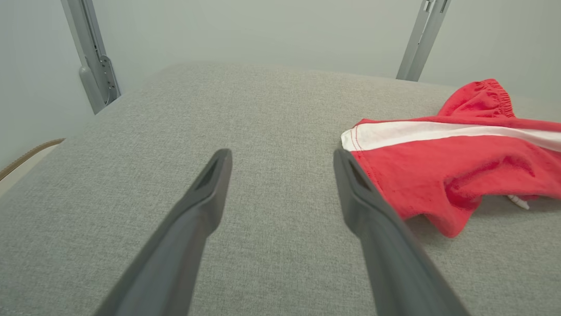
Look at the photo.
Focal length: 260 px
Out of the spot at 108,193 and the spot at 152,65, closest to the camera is the spot at 108,193.
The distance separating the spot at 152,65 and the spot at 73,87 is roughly 247 mm.
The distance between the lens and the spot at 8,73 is 478 mm.
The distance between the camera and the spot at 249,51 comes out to 782 mm.
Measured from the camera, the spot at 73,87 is 669 mm away.
